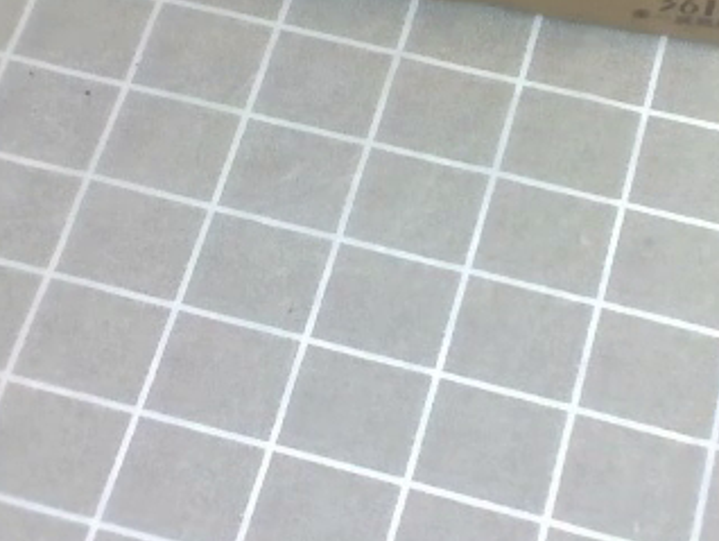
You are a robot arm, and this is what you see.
Input: Is the spot at pixel (679, 200) more than 400mm from where the picture was taken? Answer yes or no.
Output: Yes
Input: Is the spot at pixel (412, 481) more than 800mm from where the picture was taken? Answer yes or no.
Output: No
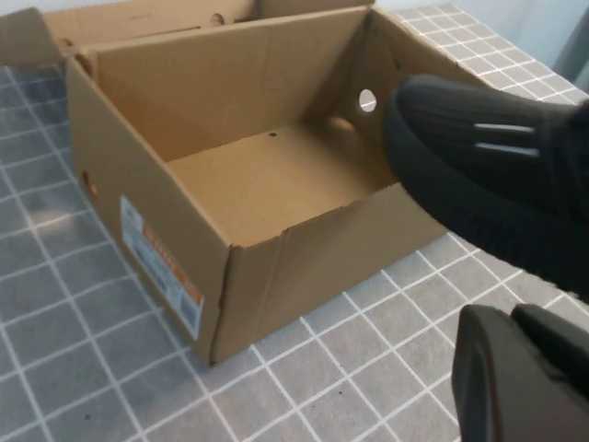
Input: Is the spot at pixel (240, 263) more than 500mm from where the picture was taken? Answer yes or no.
Output: No
Input: Is the spot at pixel (559, 17) more than 2000mm from where the picture was taken? Answer yes or no.
Output: No
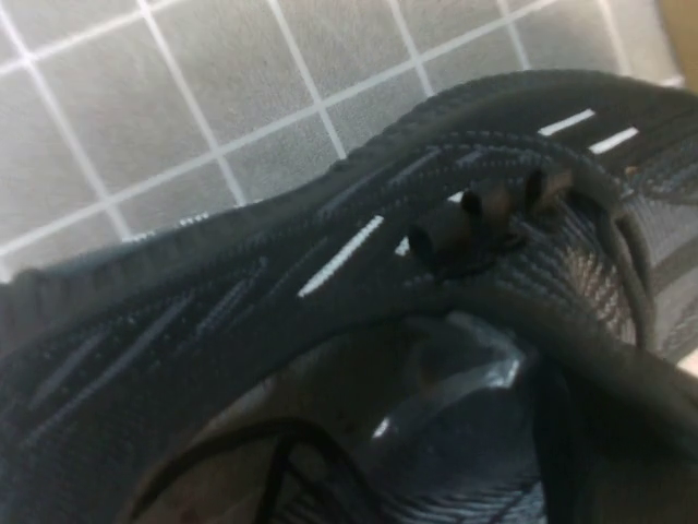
Input: Is the spot at pixel (40, 191) more than 300mm from where the picture was taken? Answer yes or no.
Output: No
Input: Is the spot at pixel (441, 56) more than 110mm from where the picture was taken? Answer yes or no.
Output: Yes
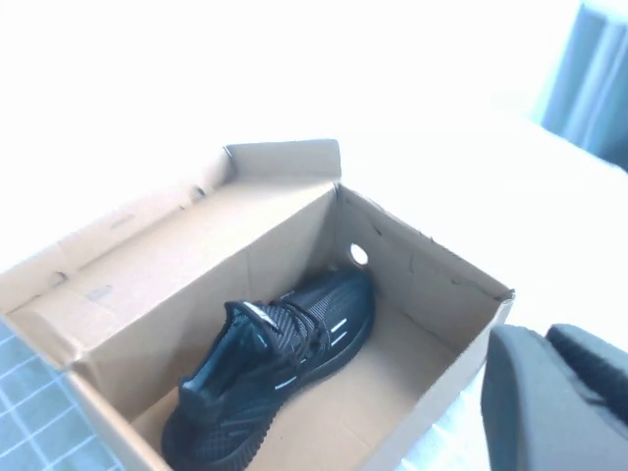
Input: Is the spot at pixel (609, 74) more than 600mm from where the picture was taken? Answer yes or no.
Output: Yes
Input: Is the spot at pixel (555, 35) more than 2000mm from where the picture was taken? Answer yes or no.
Output: No
